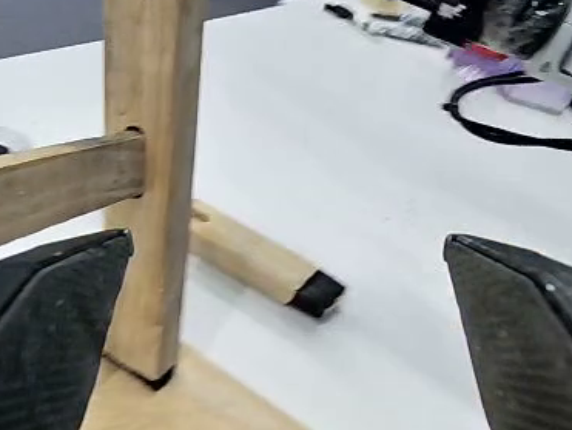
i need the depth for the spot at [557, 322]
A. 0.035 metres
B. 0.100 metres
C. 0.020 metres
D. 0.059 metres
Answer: D.
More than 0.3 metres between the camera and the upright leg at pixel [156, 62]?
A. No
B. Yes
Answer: A.
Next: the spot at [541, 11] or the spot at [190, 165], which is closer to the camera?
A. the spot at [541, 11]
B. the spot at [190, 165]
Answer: B.
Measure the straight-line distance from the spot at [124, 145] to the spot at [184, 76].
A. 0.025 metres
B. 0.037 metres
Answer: B.
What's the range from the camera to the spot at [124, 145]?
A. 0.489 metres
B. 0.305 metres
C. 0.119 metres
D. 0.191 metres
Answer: D.
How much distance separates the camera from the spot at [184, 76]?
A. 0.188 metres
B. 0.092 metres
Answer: A.
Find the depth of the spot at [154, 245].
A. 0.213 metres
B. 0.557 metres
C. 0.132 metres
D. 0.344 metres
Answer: A.
